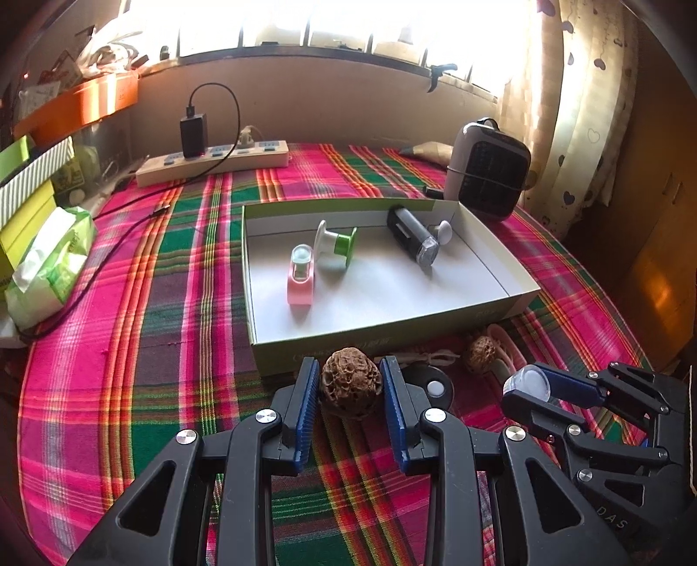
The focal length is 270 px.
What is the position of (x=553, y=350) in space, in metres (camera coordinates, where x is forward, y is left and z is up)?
(0.200, -0.198, -0.052)

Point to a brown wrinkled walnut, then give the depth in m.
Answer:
(349, 384), 0.102 m

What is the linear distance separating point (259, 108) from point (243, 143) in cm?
17.8

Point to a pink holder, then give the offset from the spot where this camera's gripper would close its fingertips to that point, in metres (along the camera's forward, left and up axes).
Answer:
(300, 279), offset (0.056, 0.034, 0.047)

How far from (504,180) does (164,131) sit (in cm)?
64.1

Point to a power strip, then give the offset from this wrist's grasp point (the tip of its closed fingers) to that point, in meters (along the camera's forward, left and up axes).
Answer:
(213, 160), offset (0.196, 0.201, 0.236)

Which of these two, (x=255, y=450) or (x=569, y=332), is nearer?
(x=255, y=450)

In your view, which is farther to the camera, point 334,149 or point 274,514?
point 334,149

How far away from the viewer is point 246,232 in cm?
23.2

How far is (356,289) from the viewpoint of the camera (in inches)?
8.35

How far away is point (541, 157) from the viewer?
0.406 metres

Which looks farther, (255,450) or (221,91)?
(221,91)

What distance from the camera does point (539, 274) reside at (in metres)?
0.283

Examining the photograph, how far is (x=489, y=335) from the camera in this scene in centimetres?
17.8

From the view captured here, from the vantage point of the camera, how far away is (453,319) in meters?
0.172

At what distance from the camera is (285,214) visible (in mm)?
234

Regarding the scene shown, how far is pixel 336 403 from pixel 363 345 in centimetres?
5.7

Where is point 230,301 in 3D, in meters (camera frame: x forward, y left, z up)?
(0.188, 0.088, -0.004)

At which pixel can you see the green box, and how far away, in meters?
[383, 343], 0.163 meters

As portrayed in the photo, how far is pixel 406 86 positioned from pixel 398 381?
0.650 m

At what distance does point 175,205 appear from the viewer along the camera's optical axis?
0.270m
